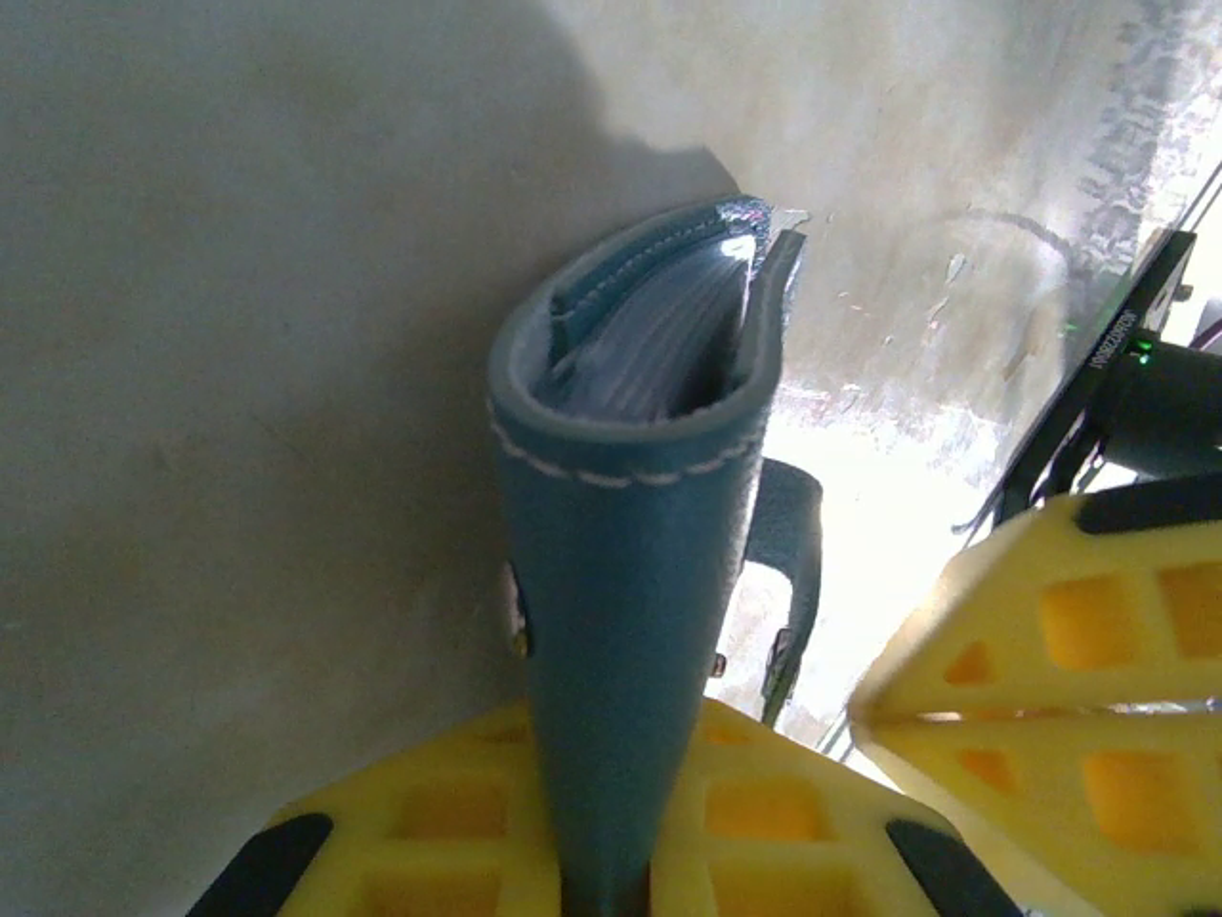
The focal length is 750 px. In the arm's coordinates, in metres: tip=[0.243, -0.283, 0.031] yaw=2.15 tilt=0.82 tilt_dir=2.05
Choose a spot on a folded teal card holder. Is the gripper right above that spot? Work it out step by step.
Folded teal card holder: at (631, 554)
Where the gripper would land: (504, 661)
Error right in the image ≈ -0.018 m (measured in the arm's xy plane; from this camera angle, the point appears right of the landing spot)
Error up in the image ≈ 0.048 m
Image right, in the arm's axes = (cos(yaw), sin(yaw)) = (cos(2.15), sin(2.15)) = (-0.547, 0.837)
Image up, in the arm's axes = (-sin(yaw), cos(yaw)) = (-0.837, -0.547)
Move = error right × image right + error up × image up = -0.018 × (-0.547, 0.837) + 0.048 × (-0.837, -0.547) = (-0.030, -0.041) m
Target = tip + move = (0.243, -0.283) + (-0.030, -0.041) = (0.213, -0.324) m
Length of the move = √((-0.030)² + (-0.041)²) = 0.051 m
Lined up (within 0.02 m)? 0.051 ≥ 0.02, so no
